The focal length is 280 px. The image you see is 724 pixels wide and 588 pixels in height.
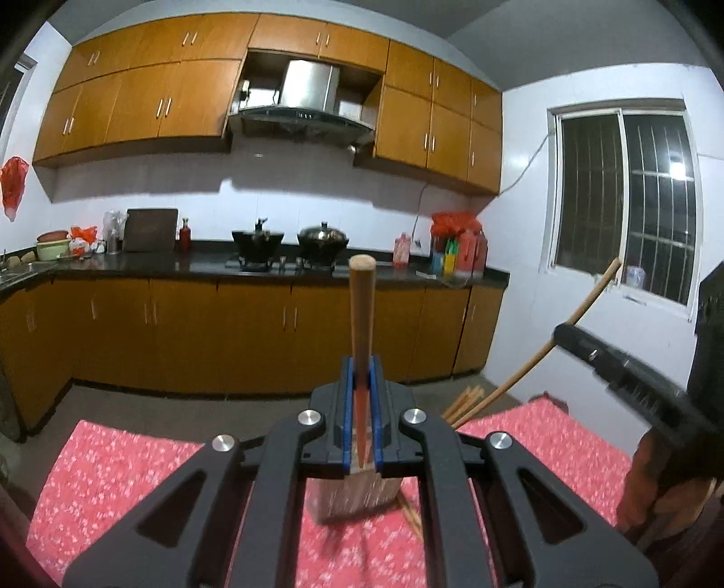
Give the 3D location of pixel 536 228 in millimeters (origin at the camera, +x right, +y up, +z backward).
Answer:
(1257, 476, -1663)

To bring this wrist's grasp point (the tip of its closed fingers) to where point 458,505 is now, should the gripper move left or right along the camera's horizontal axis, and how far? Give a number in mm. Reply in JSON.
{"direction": "right", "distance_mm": 21}

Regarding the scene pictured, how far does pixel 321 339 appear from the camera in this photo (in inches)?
59.79

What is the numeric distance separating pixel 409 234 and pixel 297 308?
1189 mm

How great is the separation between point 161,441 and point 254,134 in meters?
1.80

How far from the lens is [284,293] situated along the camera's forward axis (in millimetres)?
1380

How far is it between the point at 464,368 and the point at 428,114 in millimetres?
1903

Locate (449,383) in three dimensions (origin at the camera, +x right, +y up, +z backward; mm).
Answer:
(670, -671, -1974)

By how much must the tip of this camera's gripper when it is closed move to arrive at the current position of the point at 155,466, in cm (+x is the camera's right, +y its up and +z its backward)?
(-35.3, -25.9, -17.9)

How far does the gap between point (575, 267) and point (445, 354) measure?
3.766ft

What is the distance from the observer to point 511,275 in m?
1.90

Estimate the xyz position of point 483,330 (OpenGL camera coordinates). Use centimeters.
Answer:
(93.7, -27.3, -197.8)

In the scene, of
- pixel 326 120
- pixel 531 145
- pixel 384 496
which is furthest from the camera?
pixel 531 145

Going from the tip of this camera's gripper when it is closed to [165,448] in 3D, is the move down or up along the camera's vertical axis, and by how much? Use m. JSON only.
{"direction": "down", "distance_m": 0.245}

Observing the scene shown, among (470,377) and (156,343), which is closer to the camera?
(156,343)

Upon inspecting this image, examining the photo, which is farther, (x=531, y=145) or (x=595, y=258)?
(x=531, y=145)

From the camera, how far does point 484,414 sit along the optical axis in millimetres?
1582

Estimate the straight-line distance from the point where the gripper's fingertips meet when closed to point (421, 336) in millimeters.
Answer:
1693

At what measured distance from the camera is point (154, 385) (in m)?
1.22

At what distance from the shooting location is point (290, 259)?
5.258 feet

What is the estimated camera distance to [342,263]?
1823 millimetres

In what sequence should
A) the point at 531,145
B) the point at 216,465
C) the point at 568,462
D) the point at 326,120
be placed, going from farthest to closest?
the point at 531,145 → the point at 326,120 → the point at 568,462 → the point at 216,465

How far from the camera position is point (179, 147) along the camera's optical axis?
1304mm

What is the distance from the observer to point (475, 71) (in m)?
1.62

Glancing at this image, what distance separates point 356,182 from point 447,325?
1212 mm

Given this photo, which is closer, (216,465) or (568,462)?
(216,465)

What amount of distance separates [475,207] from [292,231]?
158.5 cm
